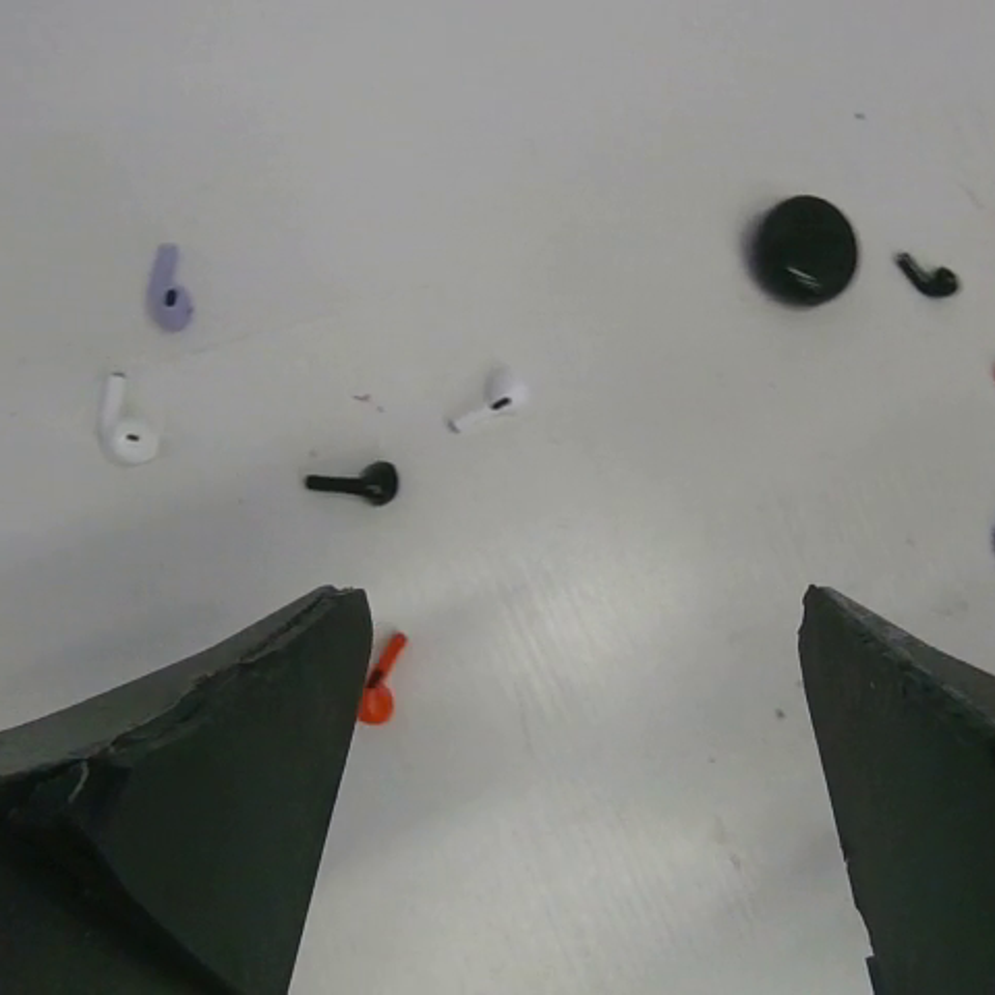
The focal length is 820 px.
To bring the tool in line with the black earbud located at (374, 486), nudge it left.
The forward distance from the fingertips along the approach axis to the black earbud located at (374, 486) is 0.109 m.
